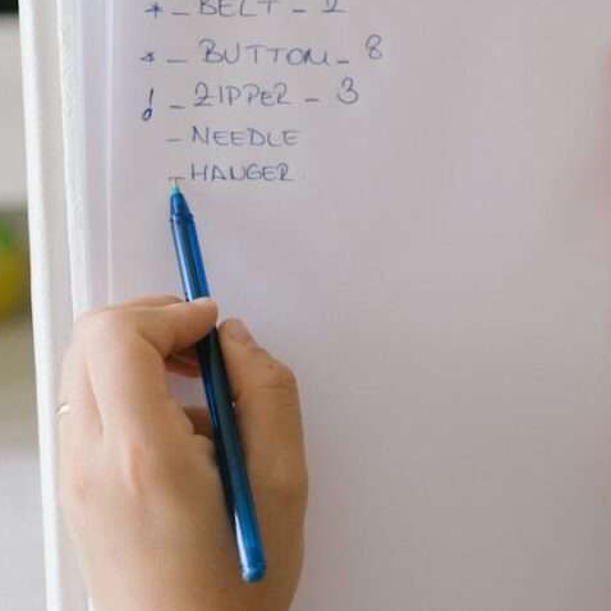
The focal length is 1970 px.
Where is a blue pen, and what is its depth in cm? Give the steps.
Position in the image: (219, 398)
Edge pixels: (175, 182), (253, 578)
Size in the image = √((253 - 175)² + (578 - 182)²) = 404 px
True size ≈ 12.8 cm
Distance = focal length × true size / size in the image = 1970 × 12.8 / 404 = 62.4 cm
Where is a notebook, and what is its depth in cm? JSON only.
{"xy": [380, 194], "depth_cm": 72.1}
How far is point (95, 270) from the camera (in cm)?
69.7
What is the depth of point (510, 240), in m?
0.734
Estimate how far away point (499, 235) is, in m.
0.733
